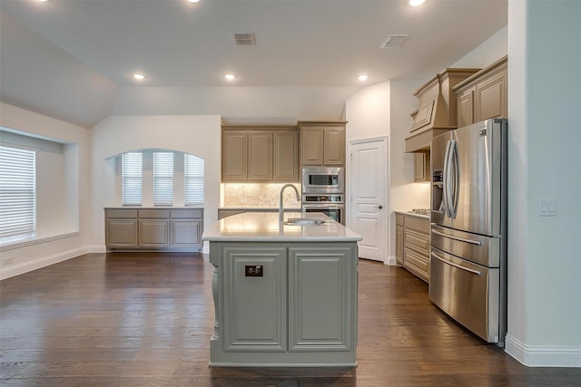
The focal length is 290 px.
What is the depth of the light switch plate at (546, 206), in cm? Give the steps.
Edge pixels: (537, 207), (556, 207)
True size ≈ 12.7 cm
Size in the image = 556 − 537 = 19 px
Depth = focal length × true size ÷ size in the image = 290 × 12.7 ÷ 19 = 193.8 cm
